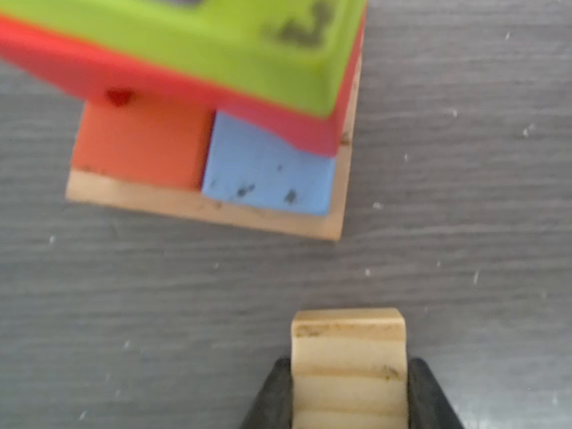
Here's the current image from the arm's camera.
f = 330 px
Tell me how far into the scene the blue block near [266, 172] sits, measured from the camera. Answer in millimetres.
approx. 78mm
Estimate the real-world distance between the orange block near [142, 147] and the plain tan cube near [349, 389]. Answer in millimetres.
approx. 74mm
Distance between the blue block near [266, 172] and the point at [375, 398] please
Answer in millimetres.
approx. 60mm
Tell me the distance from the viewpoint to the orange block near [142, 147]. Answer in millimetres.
approx. 82mm
